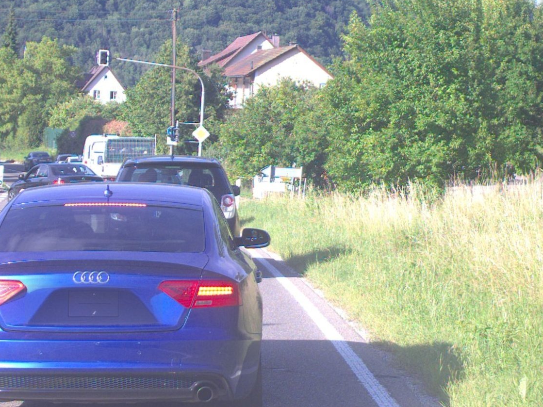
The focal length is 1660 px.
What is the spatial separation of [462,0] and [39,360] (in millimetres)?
34688

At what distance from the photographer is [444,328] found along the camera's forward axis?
14.1m

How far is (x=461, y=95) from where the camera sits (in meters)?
42.1

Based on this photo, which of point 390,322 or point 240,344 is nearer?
point 240,344

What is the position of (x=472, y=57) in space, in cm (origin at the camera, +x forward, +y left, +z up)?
(4123, -499, 359)

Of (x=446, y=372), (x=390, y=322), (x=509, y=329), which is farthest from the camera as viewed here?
(x=390, y=322)

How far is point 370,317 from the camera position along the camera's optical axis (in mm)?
16234

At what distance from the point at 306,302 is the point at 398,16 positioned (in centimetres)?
2503

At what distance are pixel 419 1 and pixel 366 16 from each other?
1.46 m

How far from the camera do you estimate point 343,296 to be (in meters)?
18.6

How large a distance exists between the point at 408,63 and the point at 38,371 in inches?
1370

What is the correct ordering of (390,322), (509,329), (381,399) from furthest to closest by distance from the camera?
1. (390,322)
2. (509,329)
3. (381,399)

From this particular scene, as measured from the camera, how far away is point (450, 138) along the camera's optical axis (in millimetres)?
41299

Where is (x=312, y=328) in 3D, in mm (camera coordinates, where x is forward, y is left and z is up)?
(15380, -375, -1146)

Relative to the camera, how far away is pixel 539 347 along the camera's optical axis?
39.6ft

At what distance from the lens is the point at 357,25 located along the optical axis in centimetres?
4257

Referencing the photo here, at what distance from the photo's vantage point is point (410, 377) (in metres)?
12.0

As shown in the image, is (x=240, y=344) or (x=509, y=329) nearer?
(x=240, y=344)

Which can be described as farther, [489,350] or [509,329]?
[509,329]

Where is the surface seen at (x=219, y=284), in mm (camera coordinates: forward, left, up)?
(8645, 271, -415)

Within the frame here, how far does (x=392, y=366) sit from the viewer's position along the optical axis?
1266 cm

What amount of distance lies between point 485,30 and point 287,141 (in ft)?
108

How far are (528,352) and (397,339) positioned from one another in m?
2.28
